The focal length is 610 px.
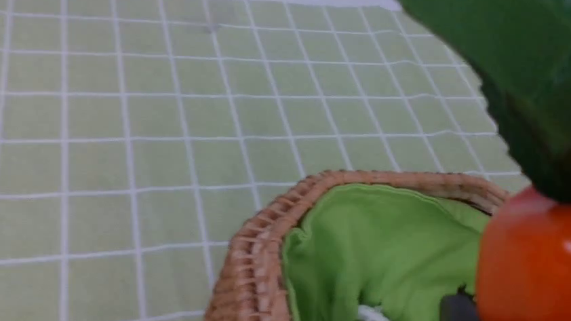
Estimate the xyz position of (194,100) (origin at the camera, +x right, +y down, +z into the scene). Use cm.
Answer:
(-7.1, -4.7, 49.7)

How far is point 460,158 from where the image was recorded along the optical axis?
1.681ft

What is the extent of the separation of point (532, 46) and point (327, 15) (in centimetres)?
58.0

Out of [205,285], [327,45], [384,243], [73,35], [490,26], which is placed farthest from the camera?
[327,45]

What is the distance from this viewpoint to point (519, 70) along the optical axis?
7.5cm

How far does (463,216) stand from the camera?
282 mm

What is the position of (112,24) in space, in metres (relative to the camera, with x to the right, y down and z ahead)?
(-0.145, -0.114, 0.545)

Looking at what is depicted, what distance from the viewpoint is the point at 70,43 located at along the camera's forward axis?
1.689ft

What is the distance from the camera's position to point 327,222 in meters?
0.267

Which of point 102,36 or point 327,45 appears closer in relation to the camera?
point 102,36

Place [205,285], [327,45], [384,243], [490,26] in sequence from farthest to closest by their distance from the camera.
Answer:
[327,45] → [205,285] → [384,243] → [490,26]

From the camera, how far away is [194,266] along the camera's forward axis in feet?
1.262

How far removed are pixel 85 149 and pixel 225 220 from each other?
0.358 ft

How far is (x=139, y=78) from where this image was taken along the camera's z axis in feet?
1.648

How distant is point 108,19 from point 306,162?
219 millimetres

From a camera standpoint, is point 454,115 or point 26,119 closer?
point 26,119

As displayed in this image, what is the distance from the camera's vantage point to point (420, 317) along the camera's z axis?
298 millimetres

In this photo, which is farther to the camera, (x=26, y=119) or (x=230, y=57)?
(x=230, y=57)

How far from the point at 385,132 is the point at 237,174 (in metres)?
0.143

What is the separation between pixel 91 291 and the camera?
1.175ft

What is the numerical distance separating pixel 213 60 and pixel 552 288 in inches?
18.95

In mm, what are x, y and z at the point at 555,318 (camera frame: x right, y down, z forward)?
(36, 21, 79)

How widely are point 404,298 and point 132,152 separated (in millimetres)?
231
